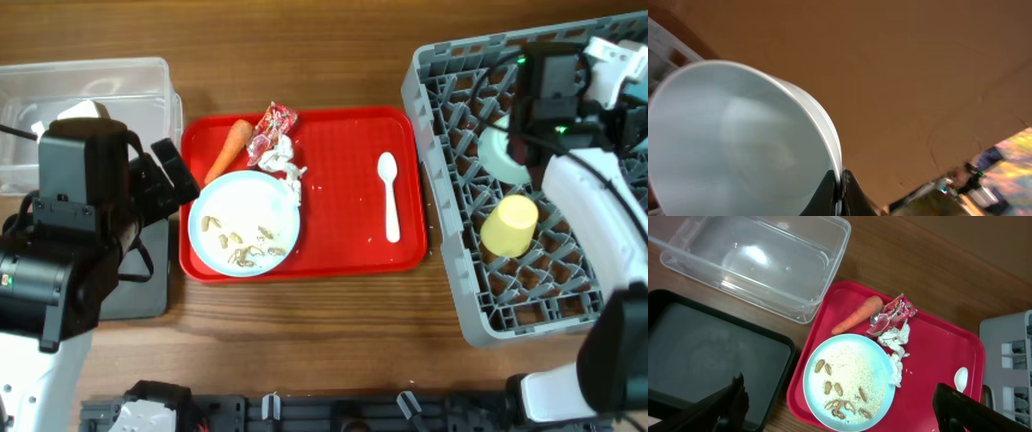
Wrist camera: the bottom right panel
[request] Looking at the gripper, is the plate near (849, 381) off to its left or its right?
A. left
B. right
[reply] B
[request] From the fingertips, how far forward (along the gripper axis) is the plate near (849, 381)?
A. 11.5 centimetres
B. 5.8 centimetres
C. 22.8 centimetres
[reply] C
